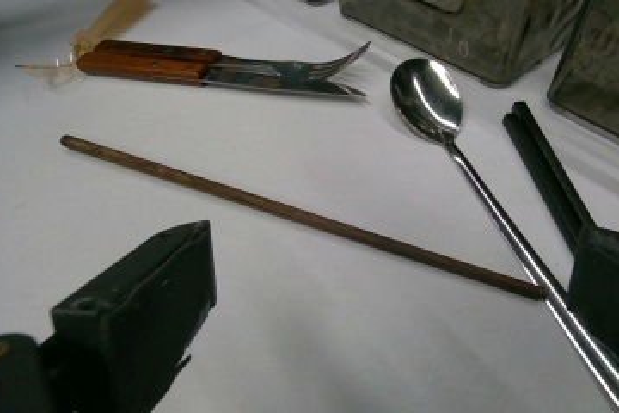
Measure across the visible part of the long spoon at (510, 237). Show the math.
Physical size: about 16.4 cm
Edge pixels: (404, 61), (602, 388)
Size in the image = sqrt((602 - 404)^2 + (388 - 61)^2) = 382 px
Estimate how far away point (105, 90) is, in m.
0.25
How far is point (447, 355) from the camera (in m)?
0.12
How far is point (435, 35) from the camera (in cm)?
22.4
